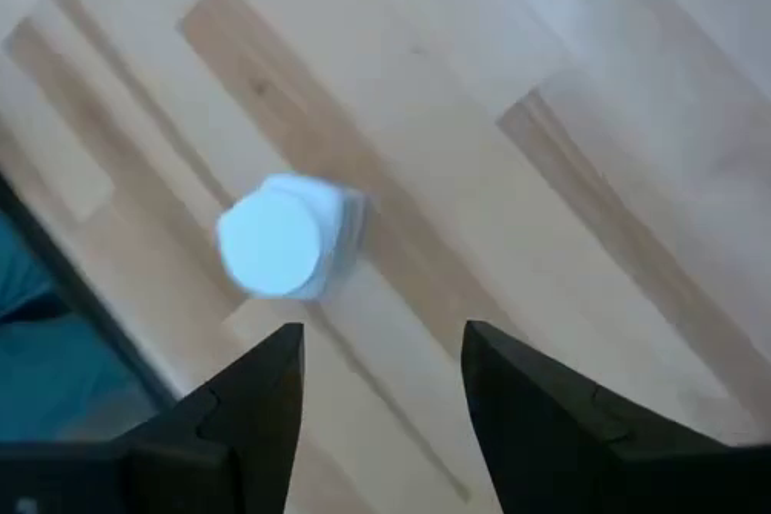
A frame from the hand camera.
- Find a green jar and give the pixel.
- I can't answer that: there isn't a green jar in the photo.
- Where in the image can you see the white bottle?
- [283, 240]
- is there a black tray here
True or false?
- False
